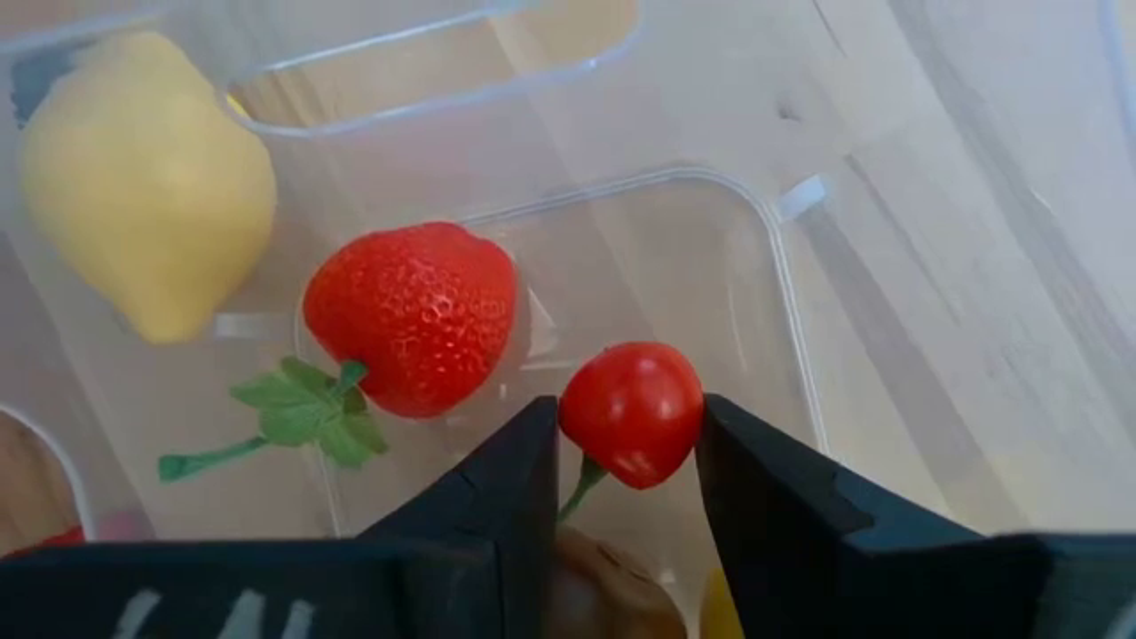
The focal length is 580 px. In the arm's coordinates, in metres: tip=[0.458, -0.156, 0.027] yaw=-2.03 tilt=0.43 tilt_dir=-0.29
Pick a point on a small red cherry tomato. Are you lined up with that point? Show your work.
Small red cherry tomato: at (631, 412)
Where the gripper would land: (634, 417)
Gap right in the image ≈ 0.000 m
Gap up in the image ≈ 0.003 m
Image right, in the arm's axes = (cos(yaw), sin(yaw)) = (cos(-2.03), sin(-2.03)) = (-0.443, -0.896)
Image up, in the arm's axes = (-sin(yaw), cos(yaw)) = (0.896, -0.443)
Move = gap right × image right + gap up × image up = 0.000 × (-0.443, -0.896) + 0.003 × (0.896, -0.443) = (0.003, -0.001) m
Goal = tip + move = (0.458, -0.156) + (0.003, -0.001) = (0.461, -0.157) m
Length of the move = √(0.003² + (-0.001)²) = 0.003 m
Lined up (within 0.02 m)? 0.003 < 0.02, so yes
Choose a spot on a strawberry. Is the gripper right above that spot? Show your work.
Strawberry: at (410, 316)
Where the gripper would land: (634, 417)
Gap right in the image ≈ -0.043 m
Gap up in the image ≈ 0.019 m
Image right, in the arm's axes = (cos(yaw), sin(yaw)) = (cos(-2.03), sin(-2.03)) = (-0.443, -0.896)
Image up, in the arm's axes = (-sin(yaw), cos(yaw)) = (0.896, -0.443)
Move = gap right × image right + gap up × image up = -0.043 × (-0.443, -0.896) + 0.019 × (0.896, -0.443) = (0.036, 0.030) m
Goal = tip + move = (0.458, -0.156) + (0.036, 0.030) = (0.494, -0.126) m
Length of the move = √(0.036² + 0.030²) = 0.047 m
Lined up (within 0.02 m)? 0.047 ≥ 0.02, so no
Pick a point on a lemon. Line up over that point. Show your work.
Lemon: at (148, 185)
Where the gripper would land: (634, 417)
Gap right in the image ≈ -0.091 m
Gap up in the image ≈ 0.043 m
Image right, in the arm's axes = (cos(yaw), sin(yaw)) = (cos(-2.03), sin(-2.03)) = (-0.443, -0.896)
Image up, in the arm's axes = (-sin(yaw), cos(yaw)) = (0.896, -0.443)
Move = gap right × image right + gap up × image up = -0.091 × (-0.443, -0.896) + 0.043 × (0.896, -0.443) = (0.079, 0.062) m
Goal = tip + move = (0.458, -0.156) + (0.079, 0.062) = (0.537, -0.094) m
Length of the move = √(0.079² + 0.062²) = 0.100 m
Lined up before moving (within 0.02 m)? 0.100 ≥ 0.02, so no
